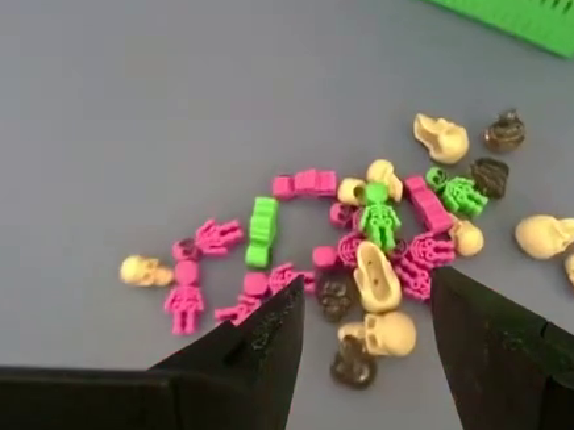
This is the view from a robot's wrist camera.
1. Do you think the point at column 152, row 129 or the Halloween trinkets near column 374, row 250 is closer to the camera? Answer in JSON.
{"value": "Halloween trinkets near column 374, row 250"}
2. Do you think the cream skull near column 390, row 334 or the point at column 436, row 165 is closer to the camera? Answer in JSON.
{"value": "cream skull near column 390, row 334"}
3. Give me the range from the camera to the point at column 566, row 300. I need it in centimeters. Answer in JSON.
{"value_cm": 20.3}
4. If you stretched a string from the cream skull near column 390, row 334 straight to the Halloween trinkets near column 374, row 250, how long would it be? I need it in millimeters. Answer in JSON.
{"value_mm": 38}
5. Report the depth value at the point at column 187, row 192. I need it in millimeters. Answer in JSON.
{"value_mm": 236}
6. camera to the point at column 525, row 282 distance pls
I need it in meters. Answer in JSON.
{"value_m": 0.208}
